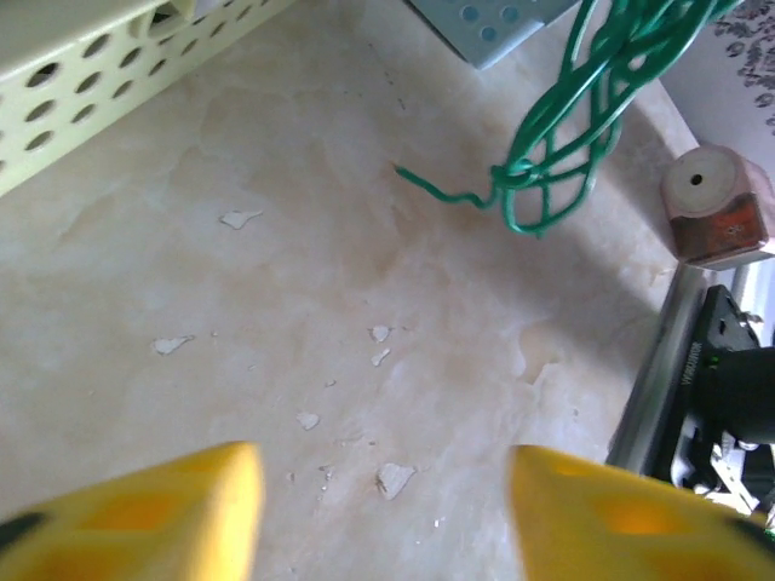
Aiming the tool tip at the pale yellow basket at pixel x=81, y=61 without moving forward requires 0.068 m left and 0.073 m up.
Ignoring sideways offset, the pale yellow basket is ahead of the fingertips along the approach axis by 0.048 m.
